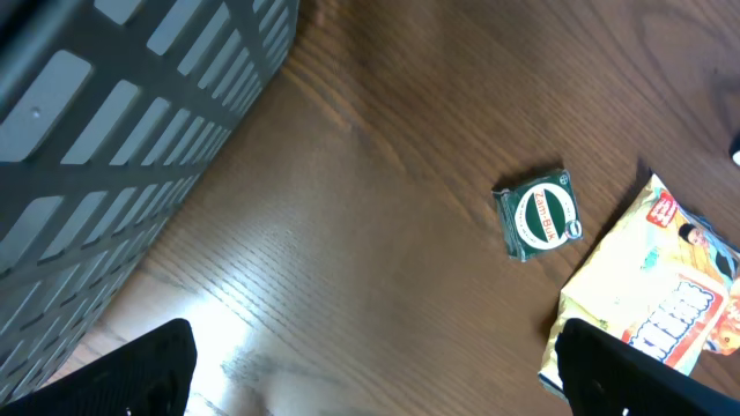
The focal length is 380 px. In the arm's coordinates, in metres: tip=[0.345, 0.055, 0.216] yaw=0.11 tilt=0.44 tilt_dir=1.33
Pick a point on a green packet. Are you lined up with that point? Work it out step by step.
Green packet: pixel (539, 216)
Going straight down, the gripper lands at: (328, 237)
Error right in the picture ≈ 0.175 m
Error up in the picture ≈ 0.020 m
Picture right, in the arm's axes = (cos(yaw), sin(yaw)) = (cos(0.11), sin(0.11)) = (0.994, 0.110)
Picture up, in the arm's axes = (-sin(yaw), cos(yaw)) = (-0.110, 0.994)
Move = error right · picture right + error up · picture up = 0.175 · (0.994, 0.110) + 0.020 · (-0.110, 0.994) = (0.172, 0.039) m
Target = tip + move = (0.345, 0.055) + (0.172, 0.039) = (0.517, 0.094) m
Length of the move = √(0.172² + 0.039²) = 0.176 m
Lined up (within 0.02 m)? 0.176 ≥ 0.02, so no
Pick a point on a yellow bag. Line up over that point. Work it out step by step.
Yellow bag: pixel (666, 294)
Going straight down, the gripper lands at: (328, 237)
Error right in the picture ≈ 0.283 m
Error up in the picture ≈ -0.044 m
Picture right, in the arm's axes = (cos(yaw), sin(yaw)) = (cos(0.11), sin(0.11)) = (0.994, 0.110)
Picture up, in the arm's axes = (-sin(yaw), cos(yaw)) = (-0.110, 0.994)
Move = error right · picture right + error up · picture up = 0.283 · (0.994, 0.110) + (-0.044) · (-0.110, 0.994) = (0.286, -0.013) m
Target = tip + move = (0.345, 0.055) + (0.286, -0.013) = (0.631, 0.042) m
Length of the move = √(0.286² + (-0.013)²) = 0.286 m
Lined up to begin with (within 0.02 m)? 0.286 ≥ 0.02, so no
